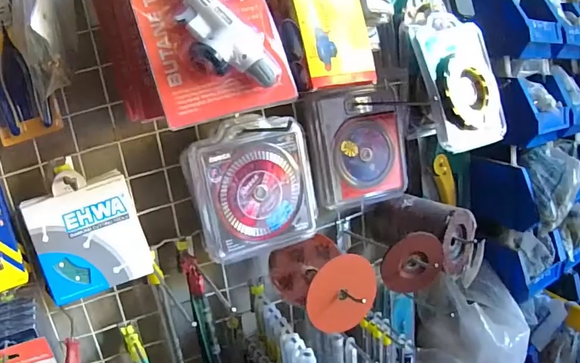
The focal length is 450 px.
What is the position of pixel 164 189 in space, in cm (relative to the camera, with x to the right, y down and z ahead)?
(-16.9, 1.0, 58.8)

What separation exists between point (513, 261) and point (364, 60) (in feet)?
1.765

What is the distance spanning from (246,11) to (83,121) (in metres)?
0.285

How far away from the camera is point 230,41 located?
1.185ft

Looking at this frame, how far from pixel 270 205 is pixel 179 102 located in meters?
0.240

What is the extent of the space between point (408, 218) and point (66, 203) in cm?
48.9

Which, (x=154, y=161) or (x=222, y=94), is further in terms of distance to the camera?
(x=154, y=161)

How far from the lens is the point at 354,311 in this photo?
0.581 meters

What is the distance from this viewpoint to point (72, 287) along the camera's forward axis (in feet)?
1.597

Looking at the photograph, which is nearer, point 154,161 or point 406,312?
point 154,161

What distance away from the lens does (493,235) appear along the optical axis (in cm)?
79.7

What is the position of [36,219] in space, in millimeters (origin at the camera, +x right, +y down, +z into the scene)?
(-294, 39, 461)

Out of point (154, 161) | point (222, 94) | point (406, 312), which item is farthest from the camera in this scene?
point (406, 312)

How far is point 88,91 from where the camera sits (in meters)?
0.568

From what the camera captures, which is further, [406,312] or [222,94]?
[406,312]

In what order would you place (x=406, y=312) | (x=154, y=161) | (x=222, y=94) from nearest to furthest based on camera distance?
(x=222, y=94) → (x=154, y=161) → (x=406, y=312)

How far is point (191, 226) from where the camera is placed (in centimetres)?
61.6

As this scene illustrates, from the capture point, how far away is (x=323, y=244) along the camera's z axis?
634 millimetres

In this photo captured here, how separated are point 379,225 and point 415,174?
116 mm

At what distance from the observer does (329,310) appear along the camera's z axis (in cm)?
56.1

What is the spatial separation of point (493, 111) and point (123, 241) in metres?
0.524

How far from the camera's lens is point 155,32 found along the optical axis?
0.366 m

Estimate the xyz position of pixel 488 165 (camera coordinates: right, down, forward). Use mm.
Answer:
(374, -41, 774)
